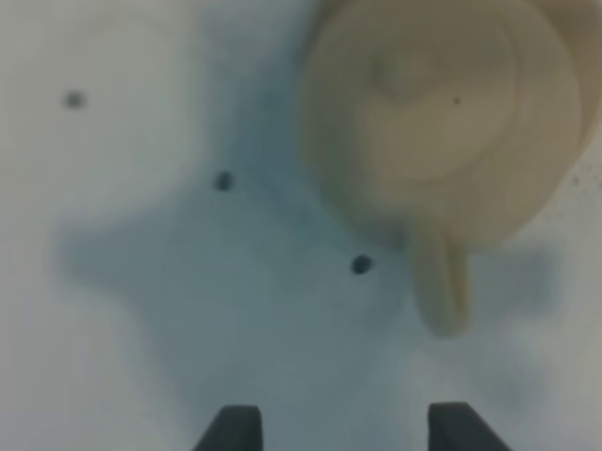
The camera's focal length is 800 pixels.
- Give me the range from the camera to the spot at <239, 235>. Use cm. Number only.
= 32.4
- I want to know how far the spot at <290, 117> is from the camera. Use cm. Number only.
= 31.1
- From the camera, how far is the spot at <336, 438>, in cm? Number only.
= 31.5
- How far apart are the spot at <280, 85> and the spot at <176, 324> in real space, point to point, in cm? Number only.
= 10.9
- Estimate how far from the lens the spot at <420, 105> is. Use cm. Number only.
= 24.5
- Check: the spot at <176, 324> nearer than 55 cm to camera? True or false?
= true
